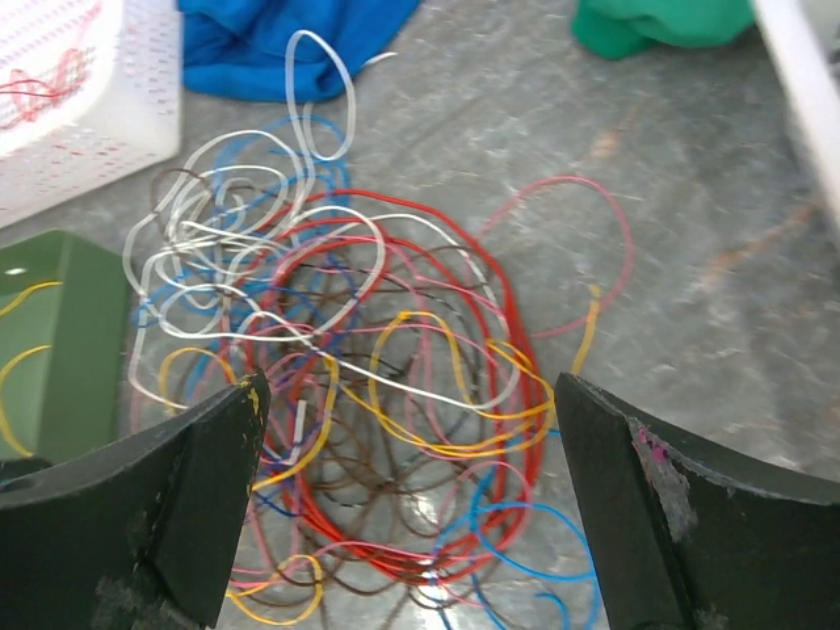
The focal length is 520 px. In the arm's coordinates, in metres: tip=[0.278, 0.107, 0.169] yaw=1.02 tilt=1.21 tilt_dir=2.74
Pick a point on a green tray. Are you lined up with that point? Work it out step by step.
Green tray: pixel (59, 393)
Going straight down, the gripper lands at: (511, 432)
Offset right in the image ~ -0.297 m
Offset up in the image ~ 0.032 m
Image right, in the arm's axes = (cos(yaw), sin(yaw)) = (cos(1.02), sin(1.02)) = (0.523, 0.852)
Image up, in the arm's axes = (-sin(yaw), cos(yaw)) = (-0.852, 0.523)
Move = offset right * image right + offset up * image up = -0.297 * (0.523, 0.852) + 0.032 * (-0.852, 0.523) = (-0.183, -0.236) m
Target = tip + move = (0.278, 0.107) + (-0.183, -0.236) = (0.095, -0.129) m
Length of the move = sqrt((-0.183)**2 + (-0.236)**2) = 0.299 m
Lined up (within 0.02 m)? 0.299 >= 0.02, so no
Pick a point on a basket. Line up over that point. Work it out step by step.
Basket: pixel (59, 112)
Going straight down, the gripper lands at: (511, 432)
Offset right in the image ~ -0.263 m
Offset up in the image ~ 0.206 m
Image right, in the arm's axes = (cos(yaw), sin(yaw)) = (cos(1.02), sin(1.02)) = (0.523, 0.852)
Image up, in the arm's axes = (-sin(yaw), cos(yaw)) = (-0.852, 0.523)
Move = offset right * image right + offset up * image up = -0.263 * (0.523, 0.852) + 0.206 * (-0.852, 0.523) = (-0.313, -0.116) m
Target = tip + move = (0.278, 0.107) + (-0.313, -0.116) = (-0.035, -0.009) m
Length of the move = sqrt((-0.313)**2 + (-0.116)**2) = 0.334 m
Lined up already (within 0.02 m)? 0.334 >= 0.02, so no
